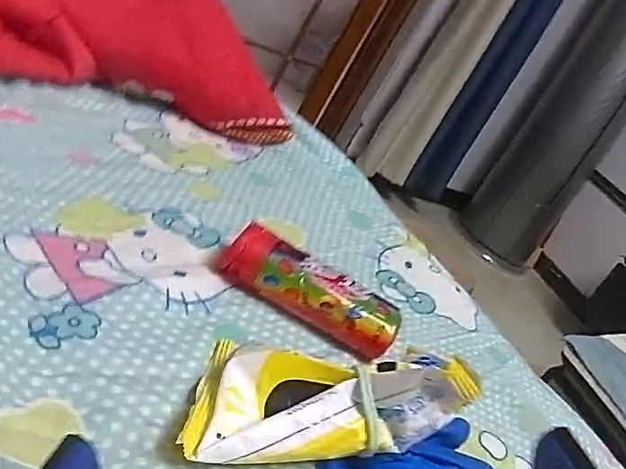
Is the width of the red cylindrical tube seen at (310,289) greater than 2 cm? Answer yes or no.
yes

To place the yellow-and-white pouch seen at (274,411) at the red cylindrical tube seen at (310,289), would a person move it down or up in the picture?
up

